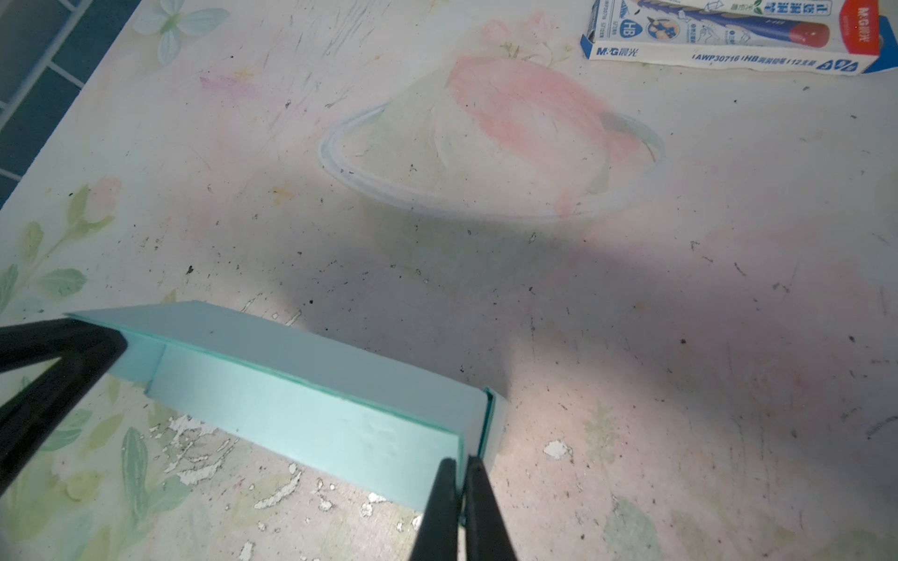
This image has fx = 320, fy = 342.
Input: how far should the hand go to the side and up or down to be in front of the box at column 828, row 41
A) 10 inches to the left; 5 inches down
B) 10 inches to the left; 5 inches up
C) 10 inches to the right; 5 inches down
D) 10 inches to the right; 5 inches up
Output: D) 10 inches to the right; 5 inches up
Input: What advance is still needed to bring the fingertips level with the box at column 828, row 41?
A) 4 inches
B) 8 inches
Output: B) 8 inches
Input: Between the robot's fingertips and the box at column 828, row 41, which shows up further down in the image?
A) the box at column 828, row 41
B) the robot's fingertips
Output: B) the robot's fingertips
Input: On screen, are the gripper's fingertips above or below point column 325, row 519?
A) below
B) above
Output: B) above
